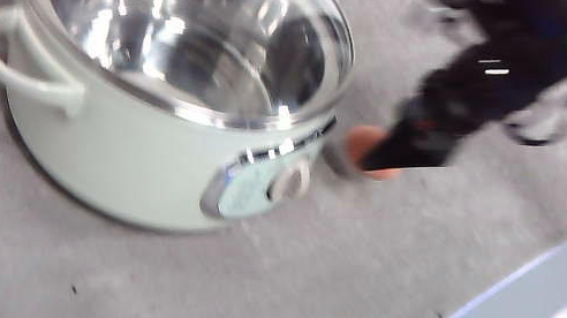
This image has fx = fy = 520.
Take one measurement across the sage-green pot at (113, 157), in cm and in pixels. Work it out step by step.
Real size ≈ 23.4 cm
Edges: (7, 96), (339, 96)
Size in pixels = 339 - 7 = 332 px
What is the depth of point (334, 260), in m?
0.465
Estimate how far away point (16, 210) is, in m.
0.383
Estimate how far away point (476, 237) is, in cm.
54.9
